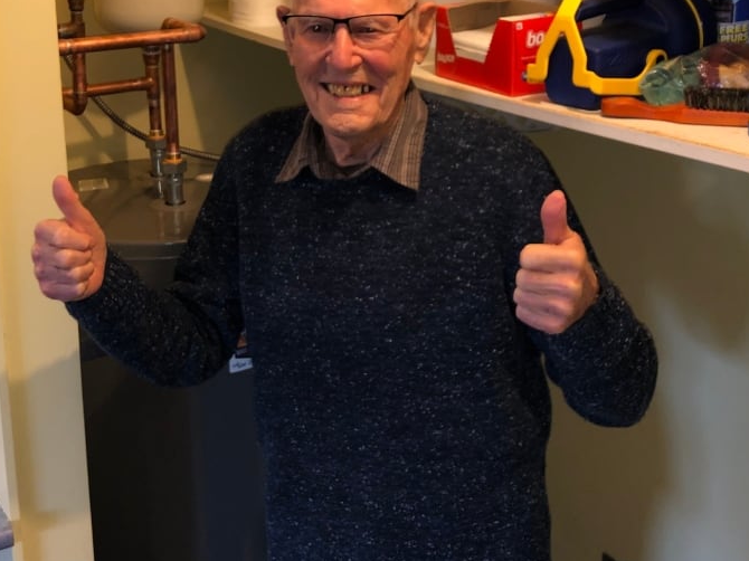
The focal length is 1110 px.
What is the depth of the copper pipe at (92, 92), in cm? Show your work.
Opposite edges: (63, 102), (159, 87)
Actual span ≈ 13.3 cm
Apparent span = √((159 - 63)² + (102 - 87)²) = 97 px
Distance = focal length × actual span / apparent span = 1110 × 13.3 / 97 = 152.2 cm
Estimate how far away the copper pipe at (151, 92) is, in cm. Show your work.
Opposite edges: (150, 46), (154, 137)
Actual span ≈ 12.6 cm
Apparent span = √((154 - 150)² + (137 - 46)²) = 91 px
Distance = focal length × actual span / apparent span = 1110 × 12.6 / 91 = 153.7 cm
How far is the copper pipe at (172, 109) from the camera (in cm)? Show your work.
Opposite edges: (167, 45), (173, 160)
Actual span ≈ 16.1 cm
Apparent span = √((173 - 167)² + (160 - 45)²) = 115 px
Distance = focal length × actual span / apparent span = 1110 × 16.1 / 115 = 155.4 cm
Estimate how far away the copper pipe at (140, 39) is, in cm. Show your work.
Opposite edges: (58, 47), (204, 28)
Actual span ≈ 18.9 cm
Apparent span = √((204 - 58)² + (47 - 28)²) = 147 px
Distance = focal length × actual span / apparent span = 1110 × 18.9 / 147 = 142.7 cm
